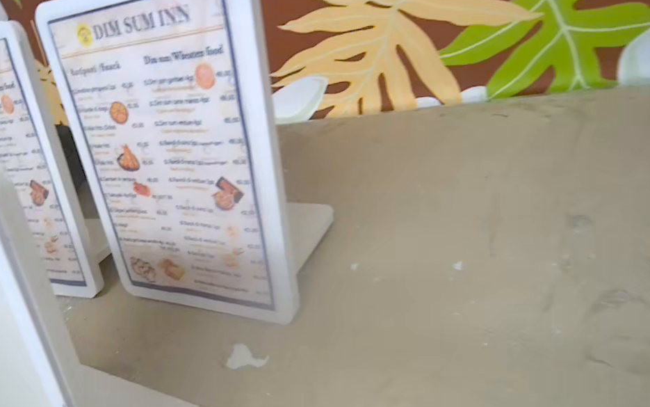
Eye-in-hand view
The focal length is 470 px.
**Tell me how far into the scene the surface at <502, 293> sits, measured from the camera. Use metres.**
0.337

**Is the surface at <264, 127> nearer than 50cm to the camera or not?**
Yes.

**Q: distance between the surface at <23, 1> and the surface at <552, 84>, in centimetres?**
65.5

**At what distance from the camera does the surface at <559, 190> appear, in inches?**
16.1

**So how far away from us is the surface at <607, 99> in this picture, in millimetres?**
499

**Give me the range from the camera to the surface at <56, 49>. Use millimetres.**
308

